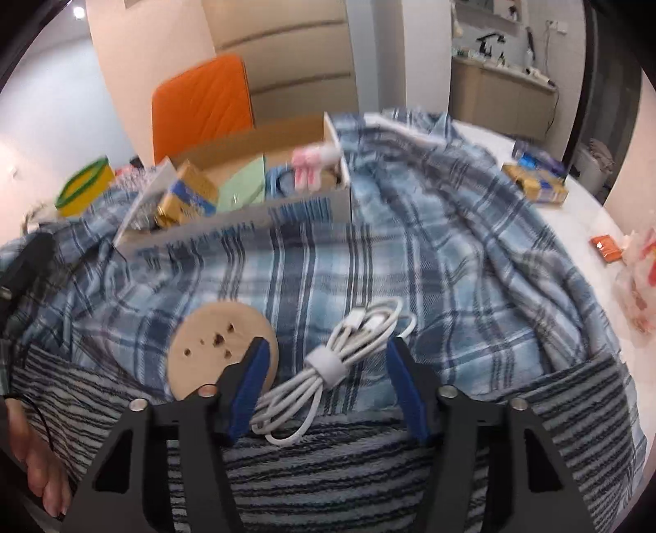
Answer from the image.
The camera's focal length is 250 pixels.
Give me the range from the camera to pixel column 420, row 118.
321 millimeters.
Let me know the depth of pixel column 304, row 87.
793 millimeters.
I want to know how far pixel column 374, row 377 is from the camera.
133 millimeters.
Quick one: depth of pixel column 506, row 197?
171 millimeters.
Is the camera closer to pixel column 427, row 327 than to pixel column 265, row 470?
No.
